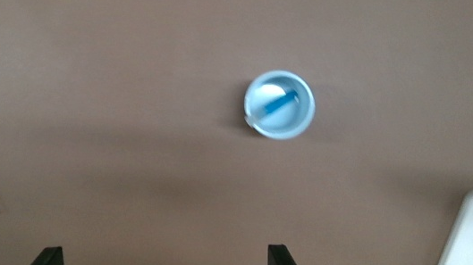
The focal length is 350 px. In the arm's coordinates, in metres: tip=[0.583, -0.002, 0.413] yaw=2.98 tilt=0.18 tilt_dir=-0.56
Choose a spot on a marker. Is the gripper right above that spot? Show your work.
Marker: pixel (280, 101)
Spot straight below the gripper: (222, 149)
Error right in the picture ≈ 0.093 m
Error up in the picture ≈ 0.078 m
Picture right, in the arm's axes = (cos(yaw), sin(yaw)) = (cos(2.98), sin(2.98)) = (-0.987, 0.161)
Picture up, in the arm's axes = (-sin(yaw), cos(yaw)) = (-0.161, -0.987)
Move = error right × picture right + error up × picture up = 0.093 × (-0.987, 0.161) + 0.078 × (-0.161, -0.987) = (-0.104, -0.062) m
New position = tip + move = (0.583, -0.002) + (-0.104, -0.062) = (0.479, -0.064) m
Length of the move = √((-0.104)² + (-0.062)²) = 0.121 m
Lined up (within 0.02 m)? 0.121 ≥ 0.02, so no
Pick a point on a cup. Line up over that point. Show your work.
Cup: pixel (303, 116)
Spot straight below the gripper: (222, 149)
Error right in the picture ≈ 0.119 m
Error up in the picture ≈ 0.056 m
Picture right, in the arm's axes = (cos(yaw), sin(yaw)) = (cos(2.98), sin(2.98)) = (-0.987, 0.161)
Picture up, in the arm's axes = (-sin(yaw), cos(yaw)) = (-0.161, -0.987)
Move = error right × picture right + error up × picture up = 0.119 × (-0.987, 0.161) + 0.056 × (-0.161, -0.987) = (-0.126, -0.036) m
New position = tip + move = (0.583, -0.002) + (-0.126, -0.036) = (0.457, -0.038) m
Length of the move = √((-0.126)² + (-0.036)²) = 0.131 m
Lined up already (within 0.02 m)? 0.131 ≥ 0.02, so no
